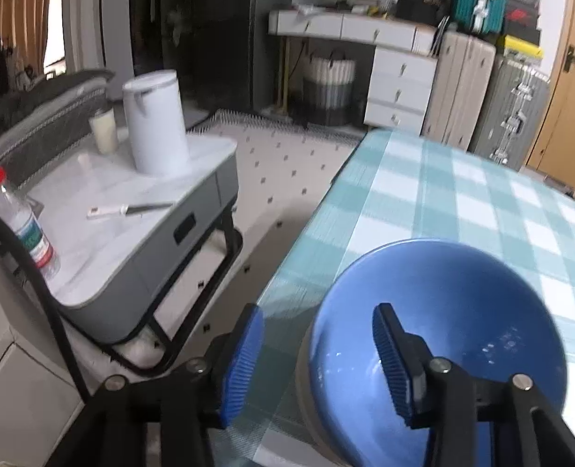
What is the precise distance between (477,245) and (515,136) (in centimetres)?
137.0

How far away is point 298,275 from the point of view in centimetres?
31.4

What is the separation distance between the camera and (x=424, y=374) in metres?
0.07

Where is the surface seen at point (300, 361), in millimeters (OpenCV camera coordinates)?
(9, 97, 204)

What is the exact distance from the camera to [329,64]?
1.41 m

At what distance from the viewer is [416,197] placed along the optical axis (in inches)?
16.93

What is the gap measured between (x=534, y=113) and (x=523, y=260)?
4.462 ft

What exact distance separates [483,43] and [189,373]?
1684 millimetres

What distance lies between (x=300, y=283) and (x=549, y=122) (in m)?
2.25

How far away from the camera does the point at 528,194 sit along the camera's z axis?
0.46m

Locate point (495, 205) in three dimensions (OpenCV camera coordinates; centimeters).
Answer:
(37.8, -5.3, 42.6)

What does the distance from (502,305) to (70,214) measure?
760 millimetres

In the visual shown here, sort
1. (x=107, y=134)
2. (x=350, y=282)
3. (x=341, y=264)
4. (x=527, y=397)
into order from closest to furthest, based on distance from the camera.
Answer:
(x=527, y=397) < (x=350, y=282) < (x=341, y=264) < (x=107, y=134)

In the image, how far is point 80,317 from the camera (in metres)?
0.39

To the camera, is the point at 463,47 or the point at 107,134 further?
the point at 463,47

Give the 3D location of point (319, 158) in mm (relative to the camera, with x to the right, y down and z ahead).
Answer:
(155, -379, 1412)

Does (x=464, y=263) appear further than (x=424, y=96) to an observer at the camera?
No

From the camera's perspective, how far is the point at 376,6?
1180 mm

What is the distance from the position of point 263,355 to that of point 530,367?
222 millimetres

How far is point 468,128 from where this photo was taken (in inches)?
50.80

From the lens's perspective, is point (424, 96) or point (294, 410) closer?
point (294, 410)

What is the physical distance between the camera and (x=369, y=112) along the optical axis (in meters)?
1.53

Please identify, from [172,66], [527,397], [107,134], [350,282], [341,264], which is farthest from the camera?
[172,66]
